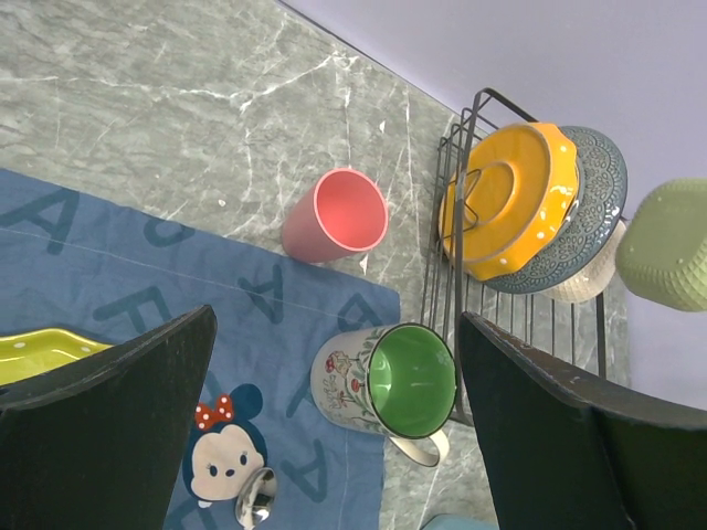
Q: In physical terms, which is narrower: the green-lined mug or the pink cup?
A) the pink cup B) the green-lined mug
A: A
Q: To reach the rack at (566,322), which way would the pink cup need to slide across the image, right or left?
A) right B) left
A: A
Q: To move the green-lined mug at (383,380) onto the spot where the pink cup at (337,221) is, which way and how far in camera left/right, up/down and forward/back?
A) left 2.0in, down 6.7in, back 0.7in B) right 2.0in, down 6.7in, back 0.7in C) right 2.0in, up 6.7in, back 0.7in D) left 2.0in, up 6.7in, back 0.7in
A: D
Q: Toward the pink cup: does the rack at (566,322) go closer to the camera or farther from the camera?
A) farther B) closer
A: B
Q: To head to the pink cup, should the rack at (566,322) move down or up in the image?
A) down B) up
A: B
